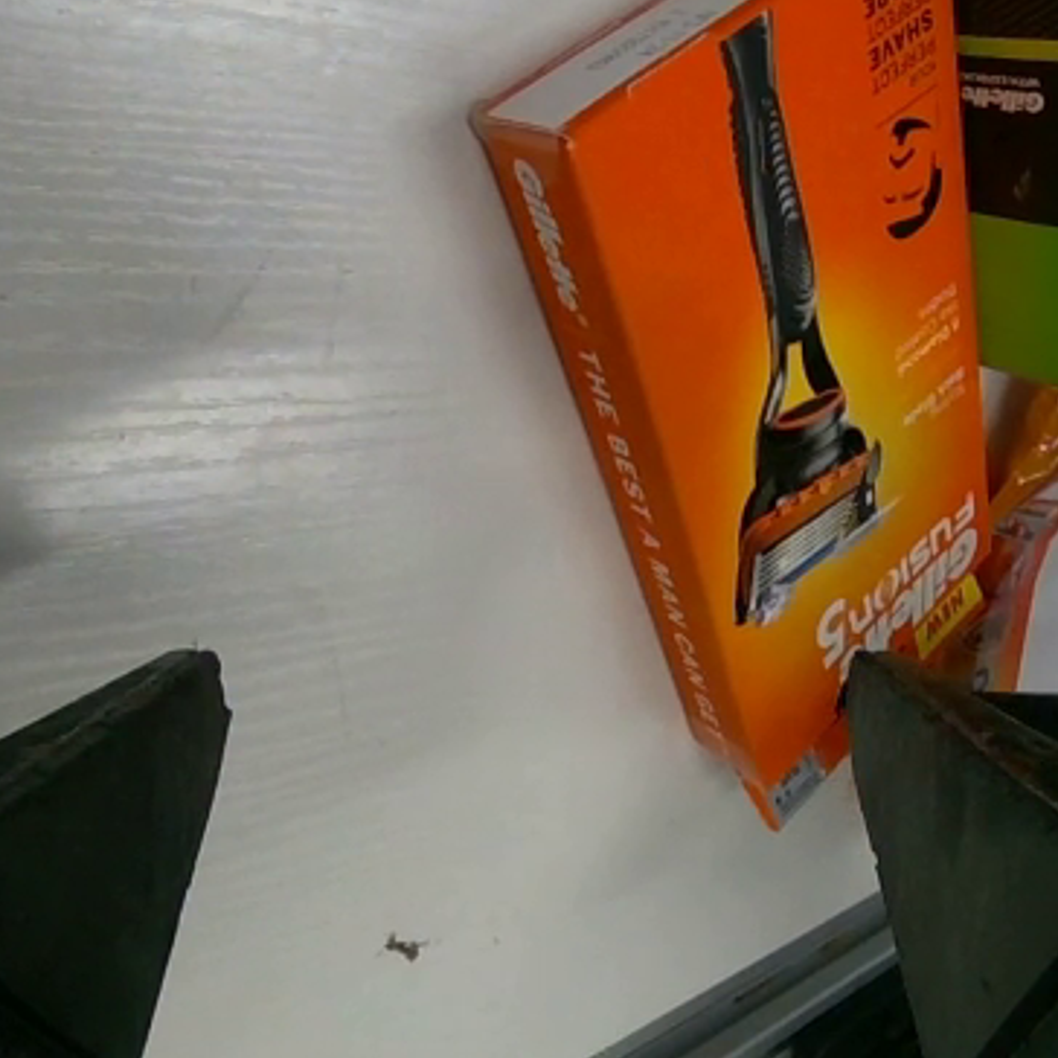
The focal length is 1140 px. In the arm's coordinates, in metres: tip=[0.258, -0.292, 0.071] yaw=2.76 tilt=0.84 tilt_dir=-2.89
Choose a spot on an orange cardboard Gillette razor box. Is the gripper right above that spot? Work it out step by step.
Orange cardboard Gillette razor box: pixel (733, 172)
Where the gripper would land: (303, 531)
Gap right in the picture: about 0.074 m
Gap up in the picture: about 0.054 m
Picture right, in the arm's axes = (cos(yaw), sin(yaw)) = (cos(2.76), sin(2.76)) = (-0.928, 0.372)
Picture up, in the arm's axes = (-sin(yaw), cos(yaw)) = (-0.372, -0.928)
Move = gap right * picture right + gap up * picture up = 0.074 * (-0.928, 0.372) + 0.054 * (-0.372, -0.928) = (-0.089, -0.023) m
Goal = tip + move = (0.258, -0.292) + (-0.089, -0.023) = (0.169, -0.315) m
Distance to move = sqrt((-0.089)^2 + (-0.023)^2) = 0.092 m
Lined up (within 0.02 m)? 0.092 >= 0.02, so no
